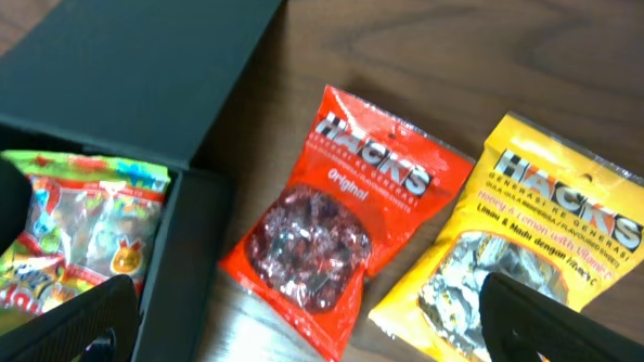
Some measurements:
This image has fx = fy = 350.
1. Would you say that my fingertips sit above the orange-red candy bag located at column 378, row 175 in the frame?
Nope
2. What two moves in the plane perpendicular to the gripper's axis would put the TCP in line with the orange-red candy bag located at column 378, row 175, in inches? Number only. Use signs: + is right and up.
[2.0, -1.2]
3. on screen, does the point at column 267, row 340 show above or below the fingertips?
Below
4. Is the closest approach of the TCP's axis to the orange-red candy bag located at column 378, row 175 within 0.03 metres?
Nope
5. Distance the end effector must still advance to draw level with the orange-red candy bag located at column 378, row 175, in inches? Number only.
5.8
